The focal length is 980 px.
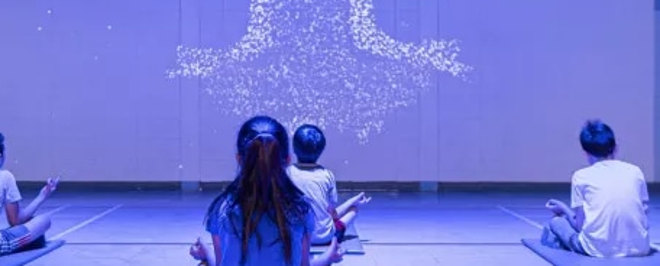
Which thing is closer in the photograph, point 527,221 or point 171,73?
point 527,221

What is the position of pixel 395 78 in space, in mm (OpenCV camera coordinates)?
(733, -607, 10950)

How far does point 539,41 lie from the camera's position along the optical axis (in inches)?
435

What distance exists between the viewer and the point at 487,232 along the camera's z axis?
7349mm

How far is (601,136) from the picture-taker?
5462mm

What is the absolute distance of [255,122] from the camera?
3.42 m

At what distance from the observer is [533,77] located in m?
11.1

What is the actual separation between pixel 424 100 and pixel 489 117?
0.76 m

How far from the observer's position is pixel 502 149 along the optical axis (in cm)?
1111

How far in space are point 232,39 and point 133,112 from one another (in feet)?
4.56

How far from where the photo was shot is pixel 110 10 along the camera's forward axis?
11.0 m

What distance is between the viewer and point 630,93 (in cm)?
1108

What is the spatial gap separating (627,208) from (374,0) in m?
5.80

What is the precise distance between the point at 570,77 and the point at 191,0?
14.3 ft

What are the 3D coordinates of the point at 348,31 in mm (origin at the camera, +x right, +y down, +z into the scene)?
(200, -1140, 10927)

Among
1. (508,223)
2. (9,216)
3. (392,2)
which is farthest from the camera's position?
(392,2)

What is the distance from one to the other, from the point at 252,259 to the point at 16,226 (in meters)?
3.11

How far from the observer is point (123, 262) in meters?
5.83

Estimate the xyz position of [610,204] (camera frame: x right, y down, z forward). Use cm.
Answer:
(157, 40, 557)

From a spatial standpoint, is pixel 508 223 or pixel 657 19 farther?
pixel 657 19

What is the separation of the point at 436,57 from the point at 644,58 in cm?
233

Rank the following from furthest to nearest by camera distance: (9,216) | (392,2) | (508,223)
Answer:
(392,2)
(508,223)
(9,216)

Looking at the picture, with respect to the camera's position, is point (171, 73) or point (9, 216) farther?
point (171, 73)
